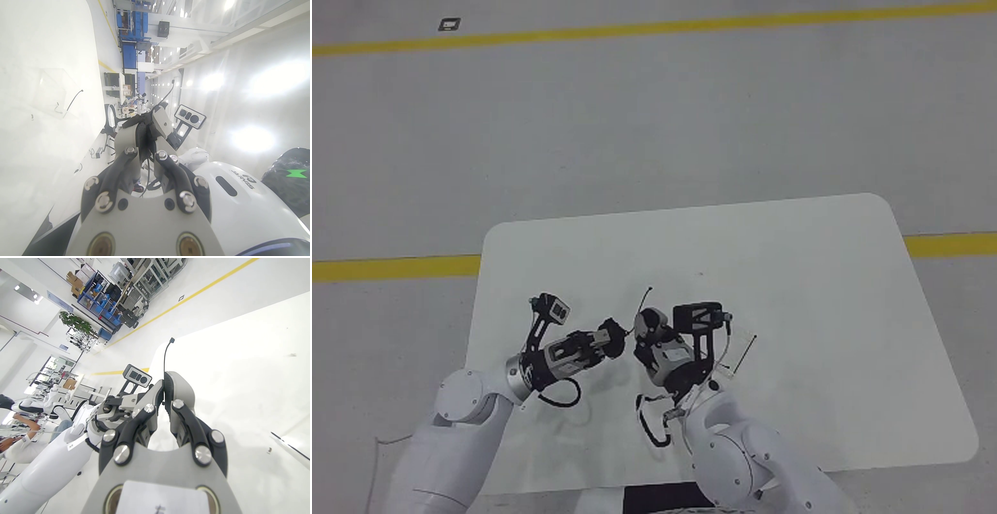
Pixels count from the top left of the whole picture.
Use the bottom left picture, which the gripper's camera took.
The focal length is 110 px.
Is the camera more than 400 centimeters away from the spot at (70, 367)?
yes
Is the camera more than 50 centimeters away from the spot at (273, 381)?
no
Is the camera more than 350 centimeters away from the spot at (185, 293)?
no
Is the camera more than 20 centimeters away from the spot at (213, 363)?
yes
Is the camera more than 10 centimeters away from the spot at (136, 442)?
no
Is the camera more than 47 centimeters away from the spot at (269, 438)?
no
